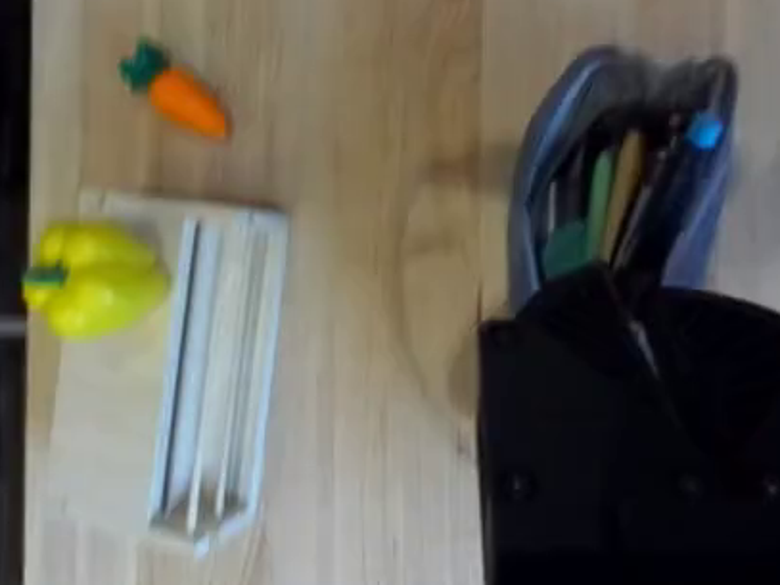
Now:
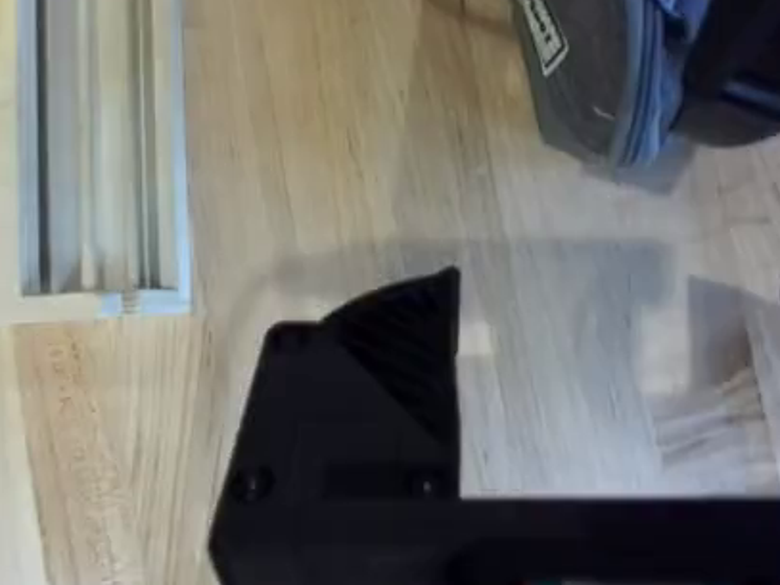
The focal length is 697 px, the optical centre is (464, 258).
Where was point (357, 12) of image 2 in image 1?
[406, 324]
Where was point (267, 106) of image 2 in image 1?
[331, 377]
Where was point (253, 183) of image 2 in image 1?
[313, 430]
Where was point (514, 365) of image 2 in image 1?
out of view
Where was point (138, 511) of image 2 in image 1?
out of view
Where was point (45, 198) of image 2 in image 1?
[171, 444]
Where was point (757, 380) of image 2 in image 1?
out of view
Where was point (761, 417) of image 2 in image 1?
out of view
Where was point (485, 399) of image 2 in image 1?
out of view
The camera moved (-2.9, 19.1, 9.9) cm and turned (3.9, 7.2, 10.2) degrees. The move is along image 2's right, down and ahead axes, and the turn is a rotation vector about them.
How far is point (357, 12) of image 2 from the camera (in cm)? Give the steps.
Same point in image 1: (406, 324)
Lens distortion: small
Without the rotation = (406, 324) rotated by (-3.9, -7.2, -10.2) degrees = (333, 391)
Disparity in y = 391 - 12 = 379 px
Pixels from centre = 391 - 258 = 133 px
Depth = (focal length * move down - pixels from centre * move ahead) / disparity = (697 * 19.1 - 133 * 9.9) / 379 = (13312.7 - 1316.7) / 379 = 11996 / 379 = 31.7 cm
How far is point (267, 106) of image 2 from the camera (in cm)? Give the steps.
Same point in image 1: (331, 377)
Lens distortion: small
Without the rotation = (331, 377) rotated by (-3.9, -7.2, -10.2) degrees = (264, 462)
Disparity in y = 462 - 106 = 356 px
Pixels from centre = 462 - 258 = 204 px
Depth = (focal length * move down - pixels from centre * move ahead) / disparity = (697 * 19.1 - 204 * 9.9) / 356 = (13312.7 - 2019.6) / 356 = 11293.1 / 356 = 31.7 cm
